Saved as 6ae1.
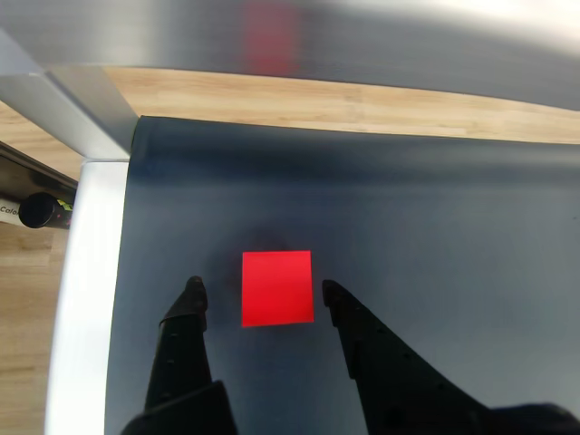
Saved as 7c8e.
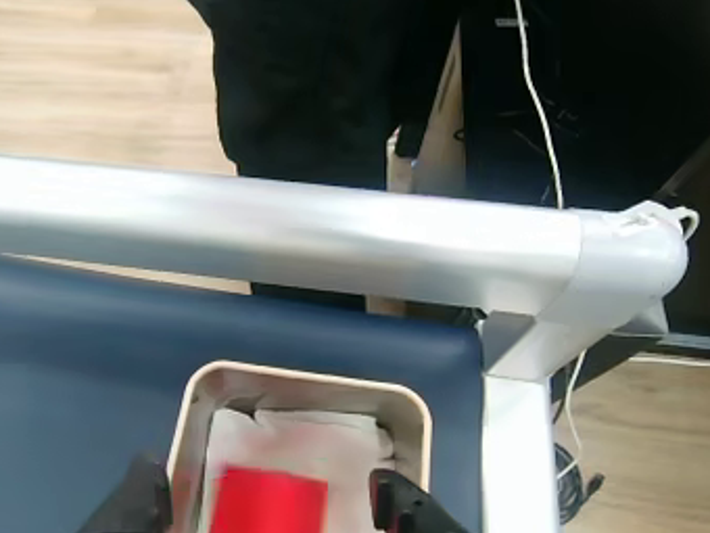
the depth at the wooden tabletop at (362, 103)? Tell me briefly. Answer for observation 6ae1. Approximately 109.8cm.
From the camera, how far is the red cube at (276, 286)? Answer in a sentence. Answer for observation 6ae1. Its depth is about 9.4cm.
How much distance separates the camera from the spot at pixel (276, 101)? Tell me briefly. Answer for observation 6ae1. Close to 103.7cm.
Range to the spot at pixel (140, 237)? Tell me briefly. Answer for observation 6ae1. About 12.0cm from the camera.
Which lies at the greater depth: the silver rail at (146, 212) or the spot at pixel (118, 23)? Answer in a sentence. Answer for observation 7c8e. I'd go with the spot at pixel (118, 23).
